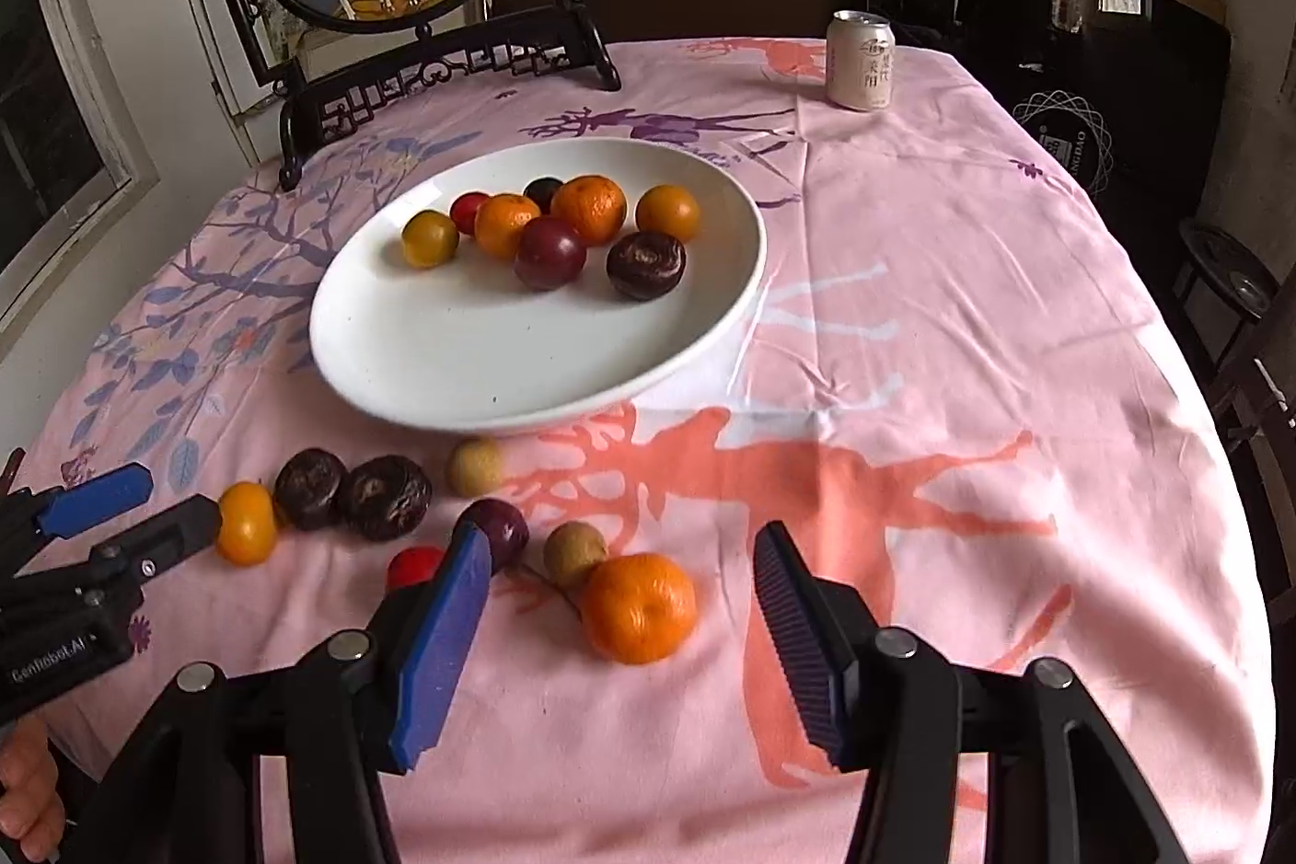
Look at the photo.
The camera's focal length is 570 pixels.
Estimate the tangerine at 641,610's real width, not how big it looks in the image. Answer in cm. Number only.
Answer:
3.8
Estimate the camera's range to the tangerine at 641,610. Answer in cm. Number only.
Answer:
17.0
